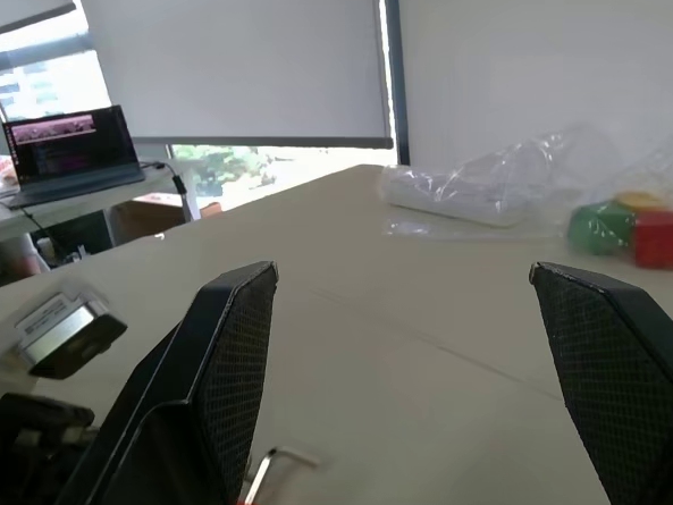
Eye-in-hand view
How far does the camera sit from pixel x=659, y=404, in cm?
6.1 cm
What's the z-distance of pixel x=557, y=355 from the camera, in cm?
9.0 cm
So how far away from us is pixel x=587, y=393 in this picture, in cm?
7.8 cm
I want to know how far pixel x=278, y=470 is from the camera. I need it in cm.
22.7 cm
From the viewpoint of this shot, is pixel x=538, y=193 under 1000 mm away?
yes
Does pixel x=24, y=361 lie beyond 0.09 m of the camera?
yes
